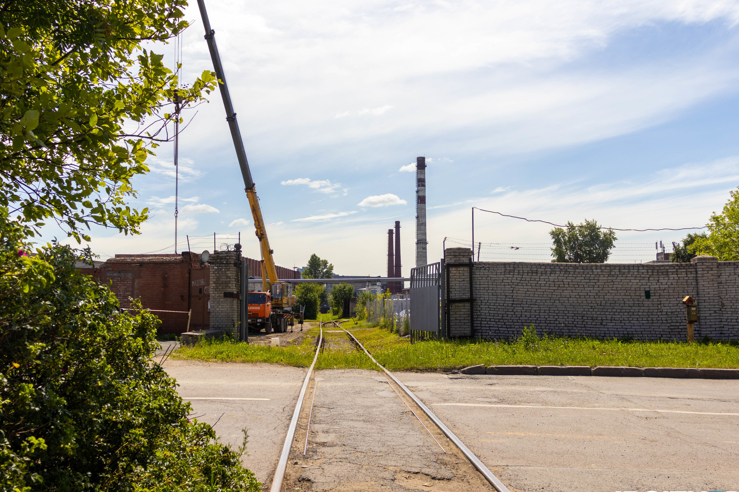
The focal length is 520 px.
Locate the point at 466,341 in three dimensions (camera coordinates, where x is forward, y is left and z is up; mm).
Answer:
(15768, -2921, -2861)

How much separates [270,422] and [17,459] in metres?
4.84

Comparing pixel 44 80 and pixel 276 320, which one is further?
pixel 276 320

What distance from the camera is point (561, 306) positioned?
1650 cm

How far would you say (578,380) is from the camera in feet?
36.1

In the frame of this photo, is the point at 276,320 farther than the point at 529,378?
Yes

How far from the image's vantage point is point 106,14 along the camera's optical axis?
134 inches

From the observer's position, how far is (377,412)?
25.0ft

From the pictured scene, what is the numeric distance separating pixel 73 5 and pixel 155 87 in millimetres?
765

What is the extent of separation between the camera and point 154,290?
22.0 meters

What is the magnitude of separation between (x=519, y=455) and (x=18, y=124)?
5.39 m

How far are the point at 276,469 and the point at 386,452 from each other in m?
1.30

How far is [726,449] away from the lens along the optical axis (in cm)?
594

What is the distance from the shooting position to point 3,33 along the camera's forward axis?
96.3 inches

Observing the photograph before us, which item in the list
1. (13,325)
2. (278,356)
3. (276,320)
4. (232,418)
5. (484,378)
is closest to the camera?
(13,325)

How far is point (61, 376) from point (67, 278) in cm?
56

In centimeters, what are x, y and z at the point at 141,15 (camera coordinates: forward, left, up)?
(360, 158, 160)

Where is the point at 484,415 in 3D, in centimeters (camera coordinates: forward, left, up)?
(759, -166, -245)

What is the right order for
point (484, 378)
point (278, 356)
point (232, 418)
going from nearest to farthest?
point (232, 418) < point (484, 378) < point (278, 356)

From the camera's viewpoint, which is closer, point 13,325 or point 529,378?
point 13,325

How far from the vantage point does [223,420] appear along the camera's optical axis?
22.9 feet

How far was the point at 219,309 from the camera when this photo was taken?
1749 cm

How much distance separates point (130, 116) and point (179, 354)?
11.7m
